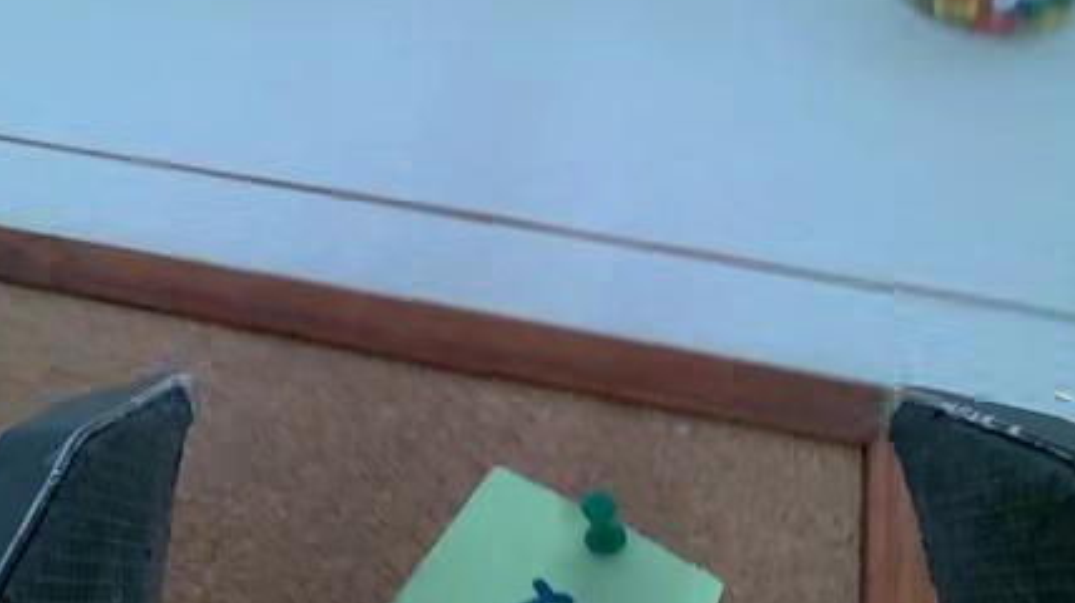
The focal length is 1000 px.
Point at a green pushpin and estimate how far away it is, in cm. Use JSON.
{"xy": [604, 536], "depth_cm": 19.7}
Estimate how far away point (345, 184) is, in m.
0.285
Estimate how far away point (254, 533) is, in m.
0.205
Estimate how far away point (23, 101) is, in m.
0.318
